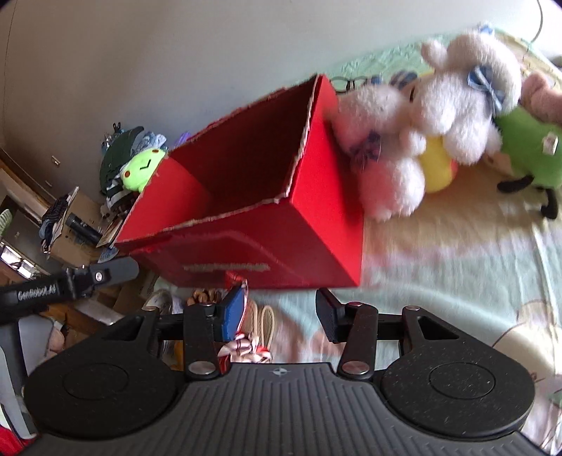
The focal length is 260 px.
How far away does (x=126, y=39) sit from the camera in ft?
1.80

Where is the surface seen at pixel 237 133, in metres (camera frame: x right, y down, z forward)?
(-0.058, -0.128, 0.330)

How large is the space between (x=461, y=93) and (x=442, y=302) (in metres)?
0.15

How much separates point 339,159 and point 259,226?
9.6cm

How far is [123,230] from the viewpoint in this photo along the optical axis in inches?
11.81

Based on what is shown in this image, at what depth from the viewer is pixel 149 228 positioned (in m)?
0.34

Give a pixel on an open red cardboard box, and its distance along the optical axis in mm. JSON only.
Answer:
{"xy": [323, 225], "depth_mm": 170}

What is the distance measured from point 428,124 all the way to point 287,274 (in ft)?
0.54

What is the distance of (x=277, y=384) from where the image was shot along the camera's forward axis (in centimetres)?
5.1

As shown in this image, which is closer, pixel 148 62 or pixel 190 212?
pixel 190 212

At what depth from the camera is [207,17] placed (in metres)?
0.49

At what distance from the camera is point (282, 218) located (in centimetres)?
15.5

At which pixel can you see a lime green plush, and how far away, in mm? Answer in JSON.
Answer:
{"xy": [141, 168], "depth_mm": 549}

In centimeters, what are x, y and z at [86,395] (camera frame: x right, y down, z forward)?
(-4.3, 3.7, 3.7)

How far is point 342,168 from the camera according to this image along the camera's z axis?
0.21 m

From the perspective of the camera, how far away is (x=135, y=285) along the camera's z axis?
1.16 meters

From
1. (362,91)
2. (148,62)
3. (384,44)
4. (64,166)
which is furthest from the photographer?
(64,166)

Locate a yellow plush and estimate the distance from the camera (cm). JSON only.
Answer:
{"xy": [436, 165], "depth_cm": 17.0}

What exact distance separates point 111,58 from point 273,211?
926 millimetres

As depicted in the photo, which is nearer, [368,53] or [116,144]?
[368,53]
